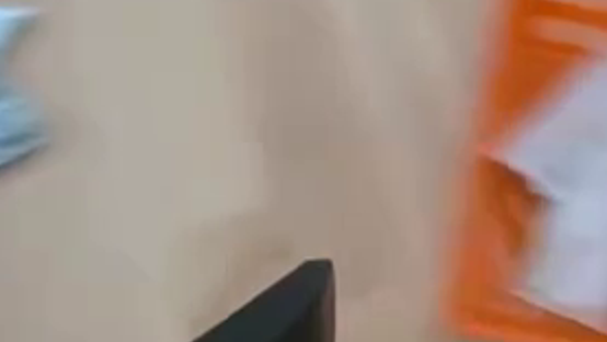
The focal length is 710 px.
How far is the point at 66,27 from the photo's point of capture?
0.345 meters

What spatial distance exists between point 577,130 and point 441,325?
99mm

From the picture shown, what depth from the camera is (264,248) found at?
0.998 feet

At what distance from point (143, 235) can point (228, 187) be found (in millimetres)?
41

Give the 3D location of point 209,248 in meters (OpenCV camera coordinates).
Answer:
(-0.038, 0.033, 0.309)

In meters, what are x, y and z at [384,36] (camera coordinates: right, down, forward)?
(0.038, -0.061, 0.324)

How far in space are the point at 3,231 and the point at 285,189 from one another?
124 mm

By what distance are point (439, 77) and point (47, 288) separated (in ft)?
0.627

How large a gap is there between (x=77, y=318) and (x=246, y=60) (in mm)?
132

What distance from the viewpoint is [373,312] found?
292 mm

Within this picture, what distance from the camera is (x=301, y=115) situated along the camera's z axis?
1.043 feet

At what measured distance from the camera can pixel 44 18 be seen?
347 millimetres

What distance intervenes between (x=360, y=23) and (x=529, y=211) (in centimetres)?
11.5

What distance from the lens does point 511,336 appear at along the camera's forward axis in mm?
263

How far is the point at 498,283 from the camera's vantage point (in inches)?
10.91

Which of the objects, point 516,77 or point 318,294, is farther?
point 516,77

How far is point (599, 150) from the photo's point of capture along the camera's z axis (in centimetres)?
28.2

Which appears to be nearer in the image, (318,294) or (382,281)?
(318,294)

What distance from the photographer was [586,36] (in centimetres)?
29.6

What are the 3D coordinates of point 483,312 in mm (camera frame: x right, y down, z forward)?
(70, 55, 270)
